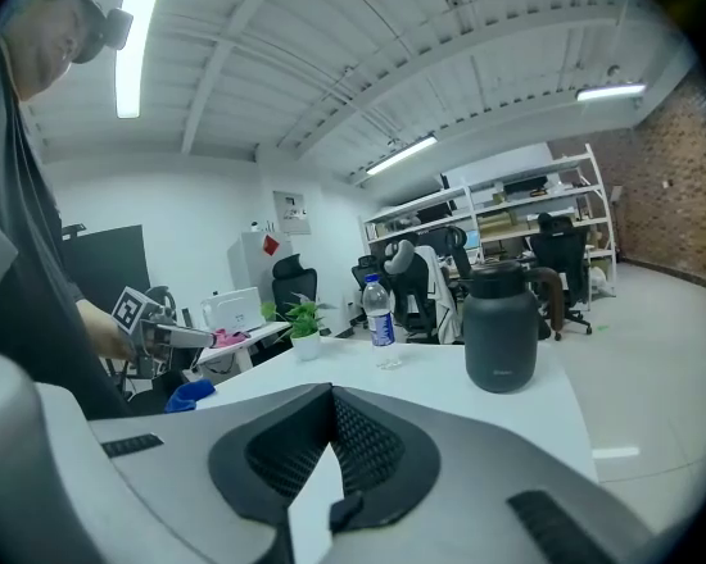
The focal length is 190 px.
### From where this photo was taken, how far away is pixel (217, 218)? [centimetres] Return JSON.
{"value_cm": 180.4}

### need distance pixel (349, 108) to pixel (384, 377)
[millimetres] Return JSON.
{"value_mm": 2676}

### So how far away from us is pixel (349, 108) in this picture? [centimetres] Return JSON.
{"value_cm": 183.8}

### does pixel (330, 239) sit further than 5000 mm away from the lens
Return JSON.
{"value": false}

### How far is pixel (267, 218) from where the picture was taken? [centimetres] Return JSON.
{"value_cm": 212.9}

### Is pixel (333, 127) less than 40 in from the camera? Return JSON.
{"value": false}

